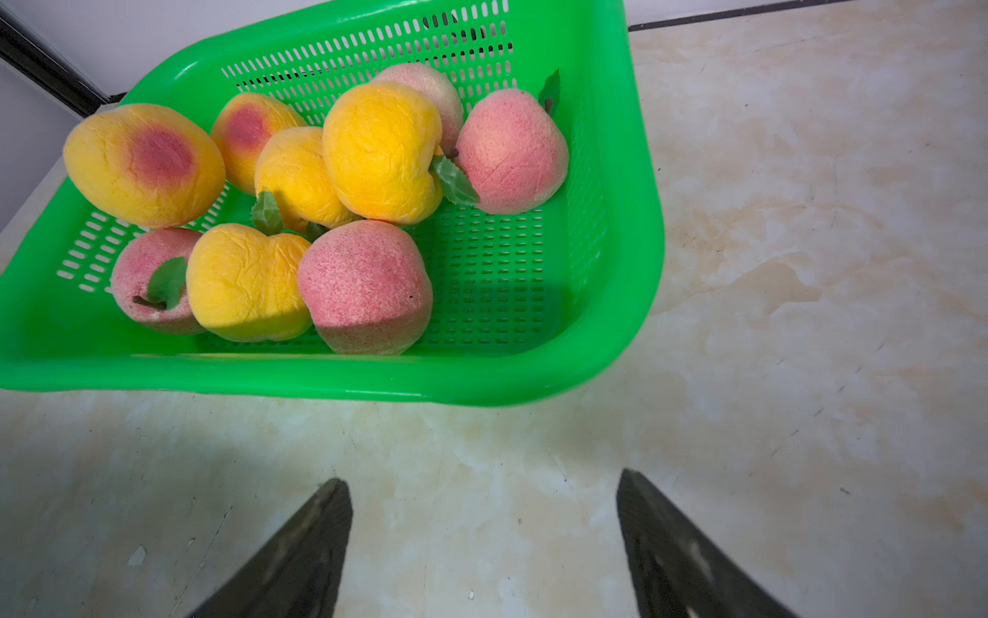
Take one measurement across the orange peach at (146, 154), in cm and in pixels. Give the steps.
Physical span ≈ 7.3 cm
Edge pixels: (125, 220), (163, 107)
Span in pixels = sqrt((163 - 125)^2 + (220 - 107)^2) = 119 px
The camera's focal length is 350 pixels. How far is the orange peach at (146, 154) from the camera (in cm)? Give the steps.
Depth = focal length * physical span / span in pixels = 350 * 7.3 / 119 = 21.5 cm
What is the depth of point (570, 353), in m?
0.122
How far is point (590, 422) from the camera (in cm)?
19.6
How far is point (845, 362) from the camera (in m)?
0.179
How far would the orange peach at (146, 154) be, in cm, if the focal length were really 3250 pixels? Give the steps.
Depth = focal length * physical span / span in pixels = 3250 * 7.3 / 119 = 199.4 cm
